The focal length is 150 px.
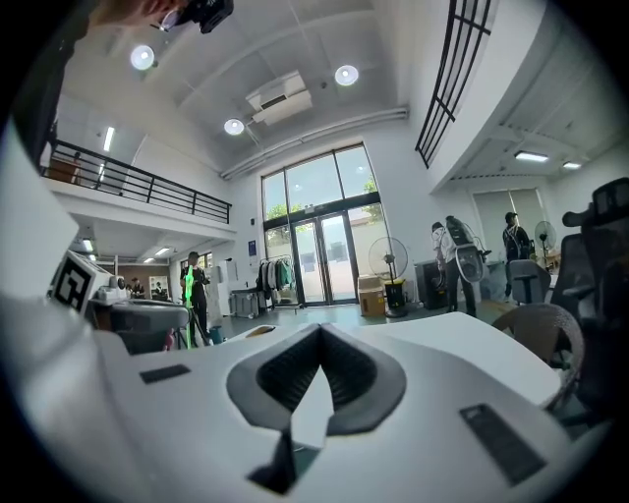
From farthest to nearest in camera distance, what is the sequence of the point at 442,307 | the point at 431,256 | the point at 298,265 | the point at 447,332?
the point at 298,265 → the point at 431,256 → the point at 442,307 → the point at 447,332

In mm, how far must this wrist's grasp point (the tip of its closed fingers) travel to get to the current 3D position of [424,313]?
3071

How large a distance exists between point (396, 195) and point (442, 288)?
2422 mm

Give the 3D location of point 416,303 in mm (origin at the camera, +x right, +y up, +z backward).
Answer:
(2040, -1132, -2682)

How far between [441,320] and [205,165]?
656.0 cm

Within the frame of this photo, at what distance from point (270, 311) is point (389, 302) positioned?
3.187 m

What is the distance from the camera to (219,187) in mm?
4553

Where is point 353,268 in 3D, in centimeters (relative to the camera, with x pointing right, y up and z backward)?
(90.0, -51.0, -378.7)

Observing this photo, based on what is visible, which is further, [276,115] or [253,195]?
[253,195]

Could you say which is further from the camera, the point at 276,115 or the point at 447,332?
the point at 276,115

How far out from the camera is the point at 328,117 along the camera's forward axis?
3.824m

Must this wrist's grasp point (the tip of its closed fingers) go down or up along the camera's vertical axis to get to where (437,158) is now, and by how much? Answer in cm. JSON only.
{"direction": "up", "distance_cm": 194.6}

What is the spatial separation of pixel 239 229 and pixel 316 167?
330.0 centimetres

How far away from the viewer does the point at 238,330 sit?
275.4cm

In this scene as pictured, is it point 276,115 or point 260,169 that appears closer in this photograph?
point 276,115

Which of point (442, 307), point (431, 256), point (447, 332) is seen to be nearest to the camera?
point (447, 332)

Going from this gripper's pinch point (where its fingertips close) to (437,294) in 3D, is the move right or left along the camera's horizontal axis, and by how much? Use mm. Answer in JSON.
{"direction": "right", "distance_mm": 2214}

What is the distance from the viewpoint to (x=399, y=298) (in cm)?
287.3

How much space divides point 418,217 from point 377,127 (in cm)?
305.9

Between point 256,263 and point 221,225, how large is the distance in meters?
1.685

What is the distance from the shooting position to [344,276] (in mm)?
3856

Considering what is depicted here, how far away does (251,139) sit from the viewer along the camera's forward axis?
4320 millimetres

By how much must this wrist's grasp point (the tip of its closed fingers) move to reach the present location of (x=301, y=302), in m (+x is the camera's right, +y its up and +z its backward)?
(-0.496, -1.461, -3.969)

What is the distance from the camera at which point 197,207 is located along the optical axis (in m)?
3.704

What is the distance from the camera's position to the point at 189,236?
3.967m

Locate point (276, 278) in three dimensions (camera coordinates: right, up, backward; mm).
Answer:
(-1094, -762, -3720)

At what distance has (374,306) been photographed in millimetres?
2742
